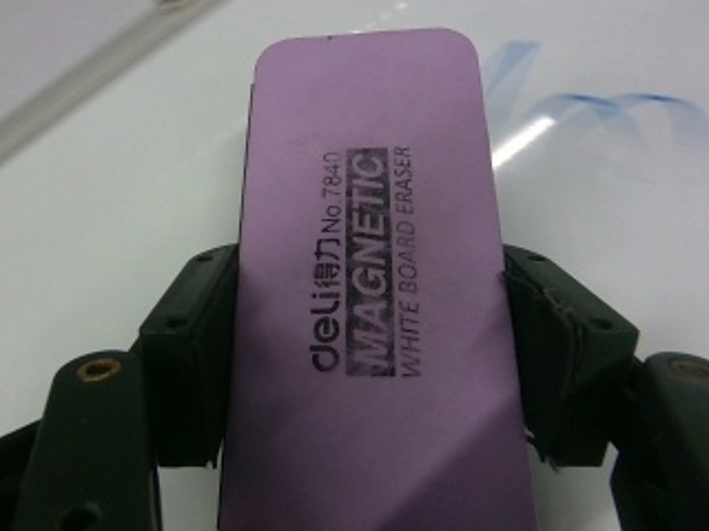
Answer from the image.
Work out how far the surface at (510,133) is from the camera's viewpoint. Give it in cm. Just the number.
13.0

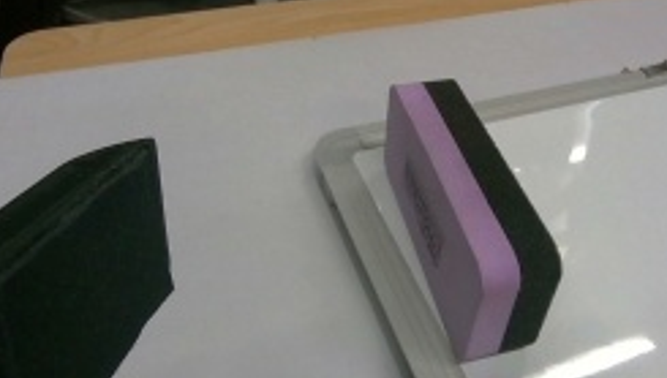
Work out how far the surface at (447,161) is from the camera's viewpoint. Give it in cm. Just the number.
21.1

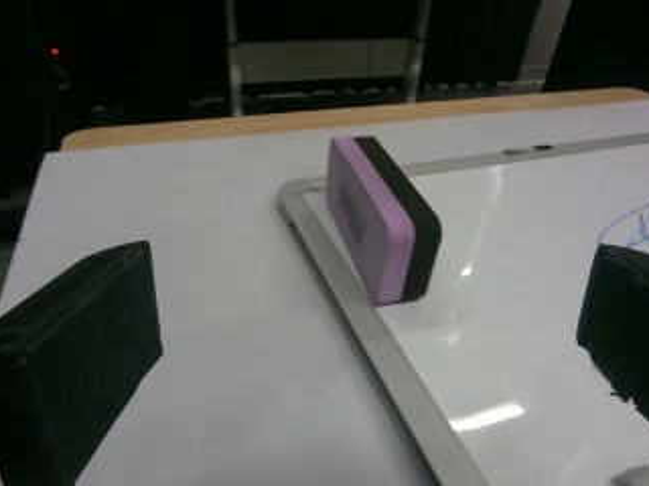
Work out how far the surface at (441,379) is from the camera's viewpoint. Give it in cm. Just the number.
20.0

